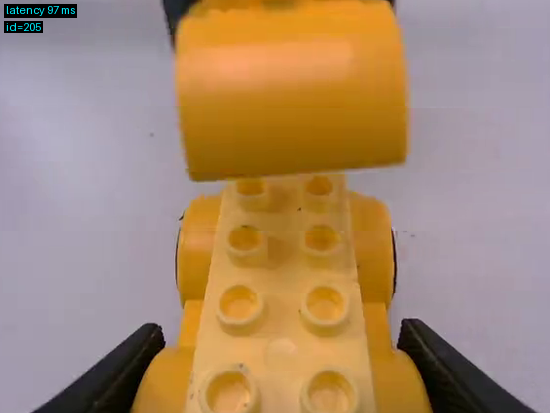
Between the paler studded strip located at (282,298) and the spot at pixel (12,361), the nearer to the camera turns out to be the paler studded strip located at (282,298).
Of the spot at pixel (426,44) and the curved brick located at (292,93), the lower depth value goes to the curved brick located at (292,93).
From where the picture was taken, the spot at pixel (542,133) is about 0.17 m away.
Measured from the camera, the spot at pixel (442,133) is 0.17 m away.
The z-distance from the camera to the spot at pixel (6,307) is 0.12 m.
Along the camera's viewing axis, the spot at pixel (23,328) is 0.12 m out.
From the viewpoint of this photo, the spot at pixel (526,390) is 0.10 m away.
